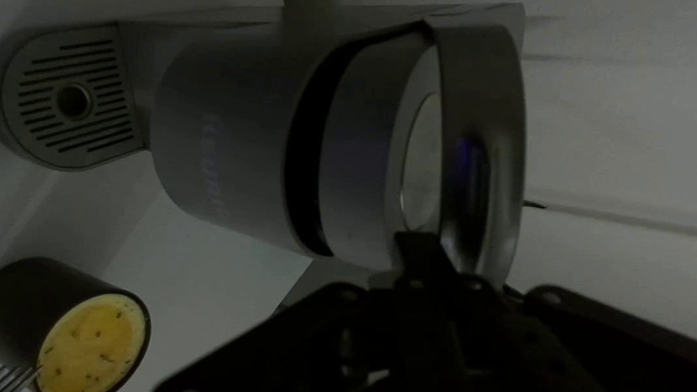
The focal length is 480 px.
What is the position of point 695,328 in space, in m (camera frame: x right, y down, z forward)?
(0.600, 0.230, 0.839)

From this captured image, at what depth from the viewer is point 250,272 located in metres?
0.58

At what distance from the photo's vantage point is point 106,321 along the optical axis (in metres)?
0.32

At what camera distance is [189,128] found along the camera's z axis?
0.22 meters

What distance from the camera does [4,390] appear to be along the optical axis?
22.2cm

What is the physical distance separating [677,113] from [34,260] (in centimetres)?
73.2

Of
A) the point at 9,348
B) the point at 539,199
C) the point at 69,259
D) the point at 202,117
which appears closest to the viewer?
the point at 202,117

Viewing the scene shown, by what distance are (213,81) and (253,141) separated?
4.1 centimetres

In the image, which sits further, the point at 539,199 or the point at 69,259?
the point at 539,199

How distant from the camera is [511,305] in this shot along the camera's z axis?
12.2 cm

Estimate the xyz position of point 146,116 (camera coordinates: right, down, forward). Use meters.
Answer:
(-0.159, -0.062, 0.373)

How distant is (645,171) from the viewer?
699mm

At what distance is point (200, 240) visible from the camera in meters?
0.50

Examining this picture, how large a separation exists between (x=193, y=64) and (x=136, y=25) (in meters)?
0.16

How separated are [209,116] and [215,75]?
21 mm

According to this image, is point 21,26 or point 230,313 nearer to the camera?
point 21,26

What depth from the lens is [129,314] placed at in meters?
0.33

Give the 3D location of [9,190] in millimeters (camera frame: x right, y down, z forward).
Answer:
(-250, -4, 346)

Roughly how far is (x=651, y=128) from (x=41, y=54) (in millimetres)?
699

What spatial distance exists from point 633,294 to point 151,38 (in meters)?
0.87

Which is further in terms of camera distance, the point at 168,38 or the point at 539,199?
the point at 539,199

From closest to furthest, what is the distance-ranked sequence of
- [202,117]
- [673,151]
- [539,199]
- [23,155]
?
[202,117]
[23,155]
[673,151]
[539,199]

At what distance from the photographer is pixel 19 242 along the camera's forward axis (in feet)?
1.18
